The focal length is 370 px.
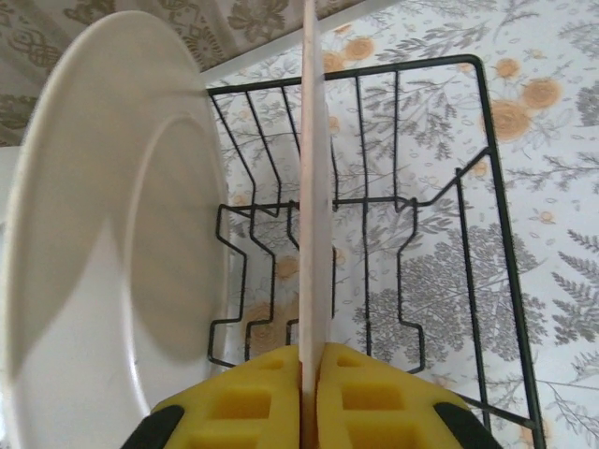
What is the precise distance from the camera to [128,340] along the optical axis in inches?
4.88

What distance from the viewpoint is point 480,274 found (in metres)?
0.295

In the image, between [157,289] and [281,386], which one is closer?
[281,386]

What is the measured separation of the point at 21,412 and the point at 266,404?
5.9cm

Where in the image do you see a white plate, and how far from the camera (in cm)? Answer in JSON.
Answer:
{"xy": [102, 234], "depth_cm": 11.2}

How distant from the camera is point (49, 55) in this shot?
0.358 m

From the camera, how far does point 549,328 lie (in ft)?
0.900

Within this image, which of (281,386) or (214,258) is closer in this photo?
(281,386)

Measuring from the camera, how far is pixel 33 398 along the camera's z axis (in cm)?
8.6

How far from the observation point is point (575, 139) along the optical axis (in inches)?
12.19

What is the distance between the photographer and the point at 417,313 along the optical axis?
0.970 ft

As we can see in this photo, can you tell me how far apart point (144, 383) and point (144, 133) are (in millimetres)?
95

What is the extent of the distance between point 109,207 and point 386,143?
0.275 metres

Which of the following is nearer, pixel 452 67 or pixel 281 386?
pixel 281 386

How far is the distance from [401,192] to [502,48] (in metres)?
0.176

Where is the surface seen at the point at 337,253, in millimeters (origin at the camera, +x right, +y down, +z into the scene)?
(31, 26, 322)

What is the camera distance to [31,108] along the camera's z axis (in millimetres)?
404

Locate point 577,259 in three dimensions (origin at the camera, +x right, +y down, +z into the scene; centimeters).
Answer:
(21.6, 2.8, 28.4)
